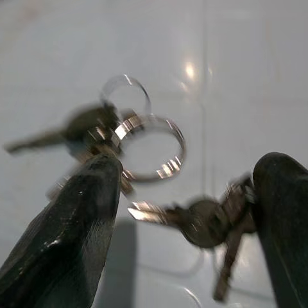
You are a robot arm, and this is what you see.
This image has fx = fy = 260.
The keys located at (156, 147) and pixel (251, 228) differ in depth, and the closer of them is pixel (251, 228).
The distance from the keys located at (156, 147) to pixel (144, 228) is 4.4cm.
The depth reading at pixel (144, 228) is 11.4cm.
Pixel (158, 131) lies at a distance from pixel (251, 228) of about 7.1cm.
